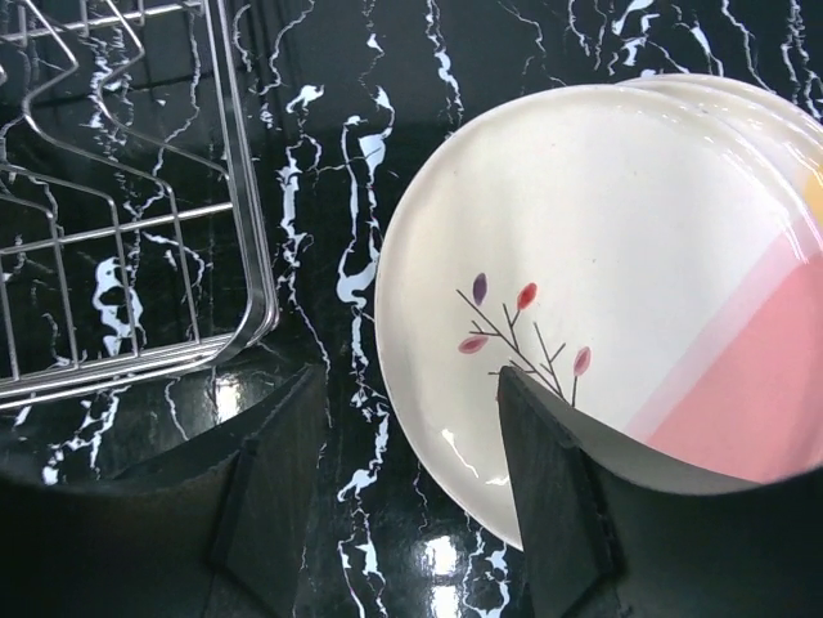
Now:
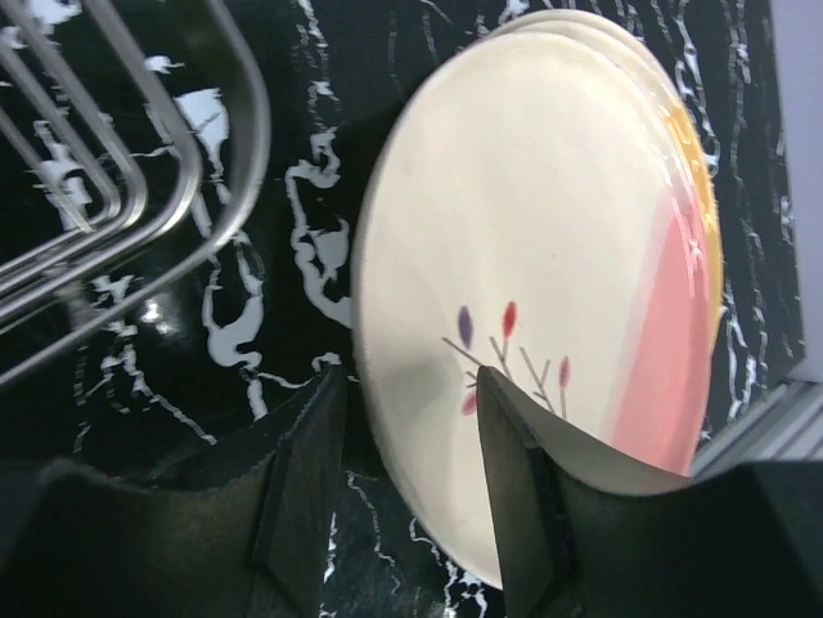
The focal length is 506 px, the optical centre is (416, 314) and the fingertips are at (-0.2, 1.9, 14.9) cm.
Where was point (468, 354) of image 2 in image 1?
[478, 309]
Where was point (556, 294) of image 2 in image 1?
[587, 290]
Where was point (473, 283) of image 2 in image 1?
[495, 260]
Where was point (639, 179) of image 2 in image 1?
[735, 216]
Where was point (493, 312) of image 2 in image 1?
[510, 285]
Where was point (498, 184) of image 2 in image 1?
[537, 192]
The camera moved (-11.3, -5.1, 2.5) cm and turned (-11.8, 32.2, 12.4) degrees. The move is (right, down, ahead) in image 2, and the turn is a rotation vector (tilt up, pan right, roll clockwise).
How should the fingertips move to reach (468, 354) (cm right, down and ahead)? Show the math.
In image 1: (478, 309)
Lens distortion: small
With the camera's turn undone = (478, 309) rotated by (11.8, -32.2, -12.4) degrees = (161, 214)
Shift in x = 161 − 468 = -307 px
Pixels from centre = 161 − 416 = -255 px
Depth = (focal length × move right − pixels from centre × move ahead) ÷ shift = (506 × (-11.3) − (-255) × 2.5) ÷ (-307) = (-5717.8 − (-637.5)) ÷ (-307) = -5080.3 ÷ (-307) = 16.5 cm
Right of the camera = (x − centre x) × depth ÷ focal length = (468 − 416) × 16.5 ÷ 506 = 1.7 cm
Down from the camera = (y − centre y) × depth ÷ focal length = (354 − 314) × 16.5 ÷ 506 = 1.3 cm
Offset = (right, down, depth) − fingertips = (1.7, 1.3, 16.5) − (-0.2, 1.9, 14.9) = (1.9, -0.6, 1.6) cm
Would closing now pinch that exact spot? maybe
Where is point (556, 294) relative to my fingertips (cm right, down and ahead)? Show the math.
In image 1: (587, 290)
Lens distortion: small
With the camera's turn undone = (587, 290) rotated by (11.8, -32.2, -12.4) degrees = (275, 177)
Shift in x = 275 − 556 = -281 px
Pixels from centre = 275 − 416 = -141 px
Depth = (focal length × move right − pixels from centre × move ahead) ÷ shift = (506 × (-11.3) − (-141) × 2.5) ÷ (-281) = (-5717.8 − (-352.5)) ÷ (-281) = -5365.3 ÷ (-281) = 19.1 cm
Right of the camera = (x − centre x) × depth ÷ focal length = (556 − 416) × 19.1 ÷ 506 = 5.3 cm
Down from the camera = (y − centre y) × depth ÷ focal length = (294 − 314) × 19.1 ÷ 506 = -0.8 cm
Offset = (right, down, depth) − fingertips = (5.3, -0.8, 19.1) − (-0.2, 1.9, 14.9) = (5.5, -2.7, 4.2) cm
Would closing now pinch that exact spot? no
